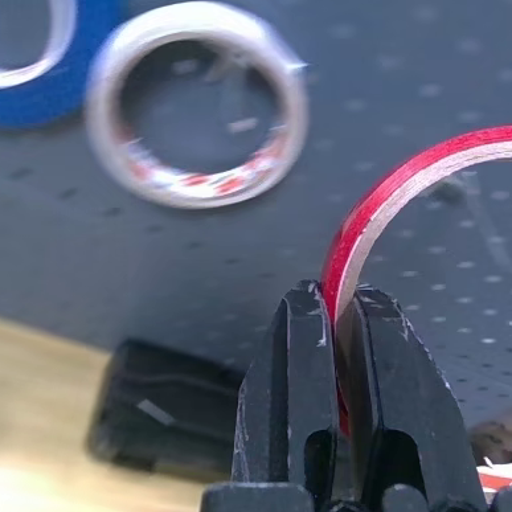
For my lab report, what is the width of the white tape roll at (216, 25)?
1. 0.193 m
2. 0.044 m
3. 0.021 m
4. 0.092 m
4
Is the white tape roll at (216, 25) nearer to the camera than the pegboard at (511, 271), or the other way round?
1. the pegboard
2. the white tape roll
2
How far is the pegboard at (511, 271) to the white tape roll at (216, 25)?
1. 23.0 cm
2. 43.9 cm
1
